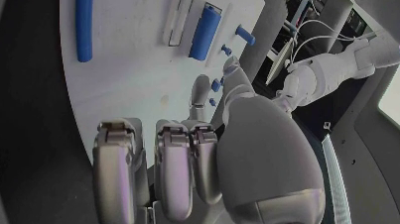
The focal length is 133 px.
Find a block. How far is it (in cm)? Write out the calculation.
Pixel: (206, 33)
Edges: (195, 29), (214, 36)
Size in pixels = √((214 - 195)² + (36 - 29)²) = 20 px
True size ≈ 2.5 cm
Depth = focal length · true size / size in pixels = 133 · 2.5 / 20 = 16.6 cm
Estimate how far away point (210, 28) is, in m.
0.163
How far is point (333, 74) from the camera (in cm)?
32.8
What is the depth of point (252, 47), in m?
0.442
